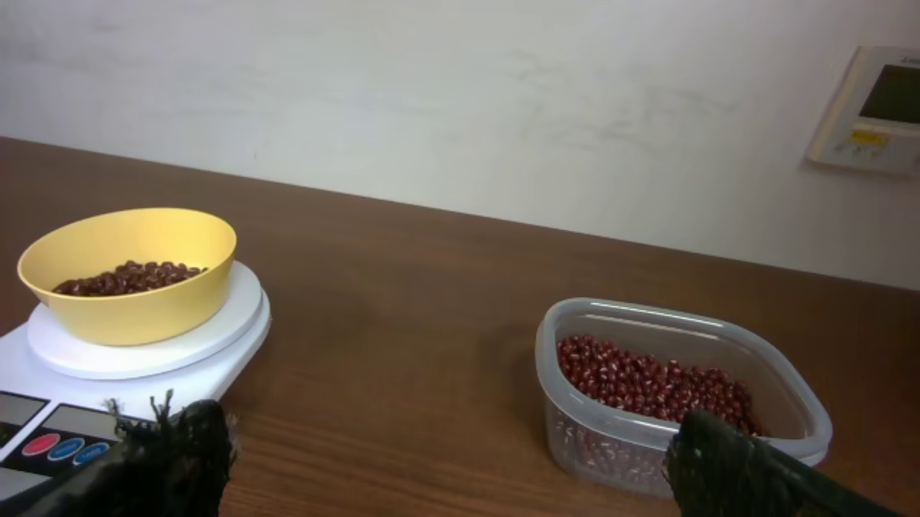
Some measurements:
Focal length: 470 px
> Along the approach vector, what's the offset from the TCP to the pale-yellow bowl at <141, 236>? Roughly is fine.
0.25 m
> hmm, the pale-yellow bowl... left of my hand or right?
left
> Check whether the scale at <62, 372> sits less than 0.22 m away from the jaw tips.
no
